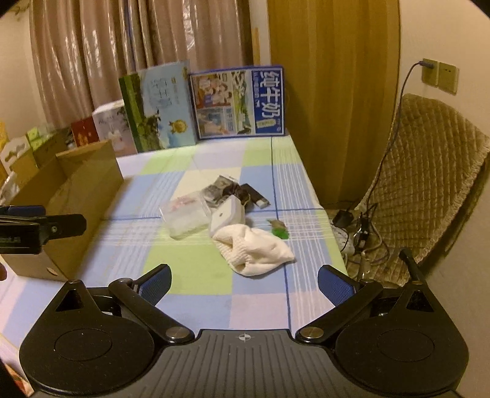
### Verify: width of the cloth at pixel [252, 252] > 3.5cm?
yes

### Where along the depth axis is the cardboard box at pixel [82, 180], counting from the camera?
about 38.2cm

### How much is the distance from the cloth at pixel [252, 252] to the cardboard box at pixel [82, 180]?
about 37.0cm

